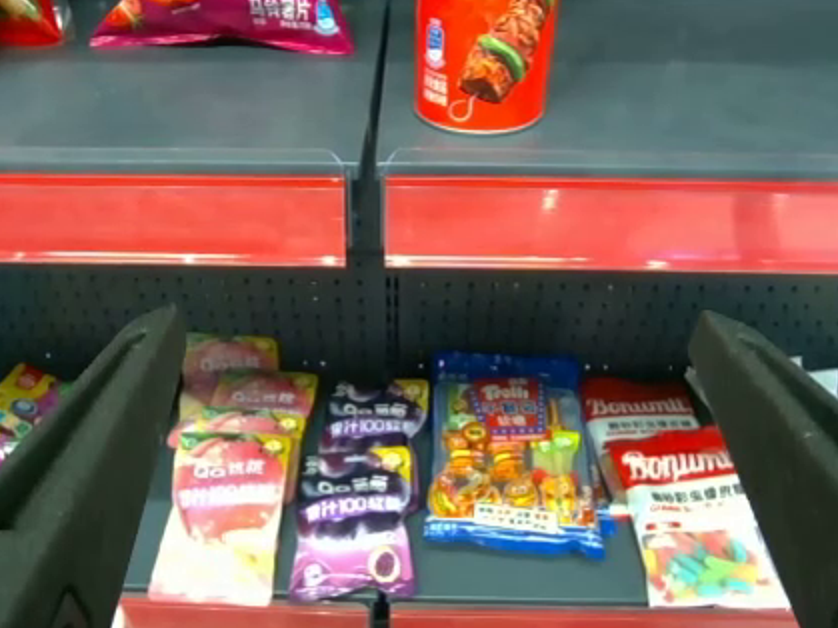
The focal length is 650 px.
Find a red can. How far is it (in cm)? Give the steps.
Pixel: (485, 29)
Endpoints: (419, 59), (549, 62)
Apparent span = sqrt((549 - 419)^2 + (62 - 59)^2) = 130 px
Physical span ≈ 6.0 cm
Depth = focal length * physical span / apparent span = 650 * 6.0 / 130 = 30.0 cm
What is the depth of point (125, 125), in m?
0.321
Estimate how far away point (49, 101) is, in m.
0.351
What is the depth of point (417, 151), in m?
0.296
